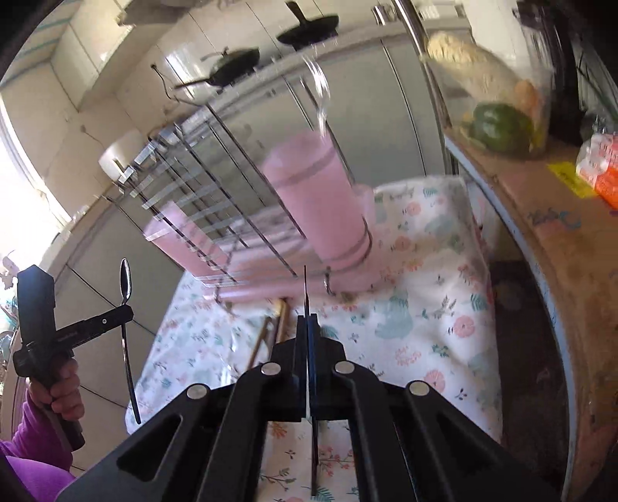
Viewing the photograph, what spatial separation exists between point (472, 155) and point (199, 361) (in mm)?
523

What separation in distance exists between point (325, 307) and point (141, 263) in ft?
3.125

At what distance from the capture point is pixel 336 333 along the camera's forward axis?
243mm

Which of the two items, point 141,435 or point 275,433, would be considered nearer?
point 141,435

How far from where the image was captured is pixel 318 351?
0.297ft

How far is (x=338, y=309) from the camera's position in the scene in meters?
0.260

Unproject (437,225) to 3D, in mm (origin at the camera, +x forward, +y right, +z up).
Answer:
(252, 155, 44)

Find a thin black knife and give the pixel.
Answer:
(305, 285)

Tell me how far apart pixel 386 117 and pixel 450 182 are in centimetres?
66.3

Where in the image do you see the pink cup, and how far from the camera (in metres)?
(320, 197), 0.177 metres

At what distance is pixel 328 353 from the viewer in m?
0.091

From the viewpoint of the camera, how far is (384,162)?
923 millimetres

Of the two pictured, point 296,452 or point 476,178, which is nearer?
point 296,452

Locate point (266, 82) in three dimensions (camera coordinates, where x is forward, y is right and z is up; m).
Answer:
(0.709, -0.153, 0.685)

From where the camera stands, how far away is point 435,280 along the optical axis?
21.8 cm

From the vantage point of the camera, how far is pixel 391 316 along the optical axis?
0.741 ft

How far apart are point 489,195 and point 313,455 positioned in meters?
0.383

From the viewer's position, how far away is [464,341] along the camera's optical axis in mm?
164

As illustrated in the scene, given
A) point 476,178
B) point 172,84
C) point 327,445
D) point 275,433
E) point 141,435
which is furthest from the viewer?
point 172,84
